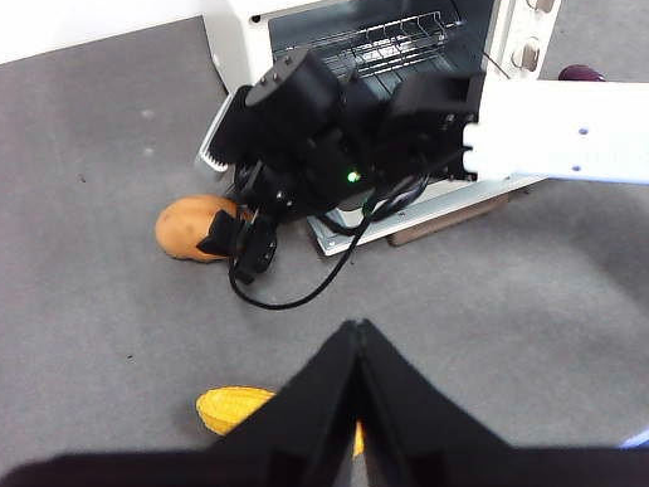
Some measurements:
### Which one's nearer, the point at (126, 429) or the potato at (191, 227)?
The point at (126, 429), I think.

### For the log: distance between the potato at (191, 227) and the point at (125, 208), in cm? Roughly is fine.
Around 12 centimetres, point to point.

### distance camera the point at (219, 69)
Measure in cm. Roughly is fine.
That's 72 centimetres.

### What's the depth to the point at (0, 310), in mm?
About 556 millimetres.

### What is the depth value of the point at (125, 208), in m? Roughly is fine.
About 0.63 metres.

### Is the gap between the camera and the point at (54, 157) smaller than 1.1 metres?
yes

